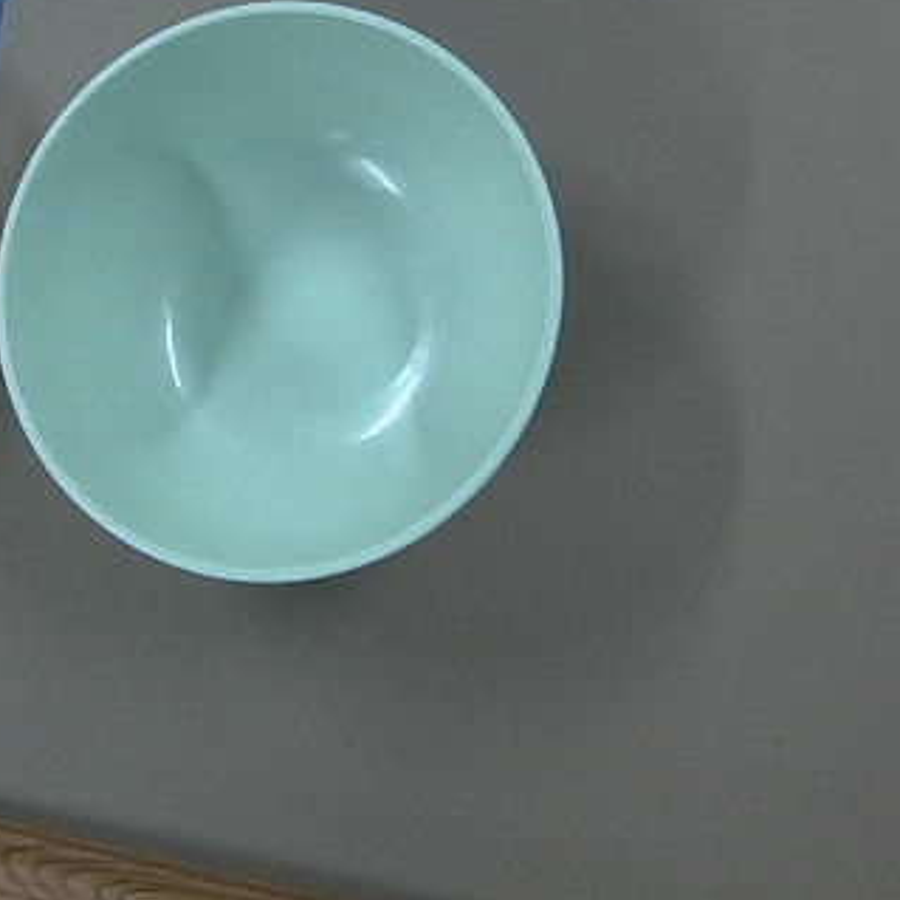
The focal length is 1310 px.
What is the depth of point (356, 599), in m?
0.343
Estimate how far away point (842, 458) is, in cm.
32.4
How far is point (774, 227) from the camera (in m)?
0.336
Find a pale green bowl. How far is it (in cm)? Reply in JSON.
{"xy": [283, 252], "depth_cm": 35.5}
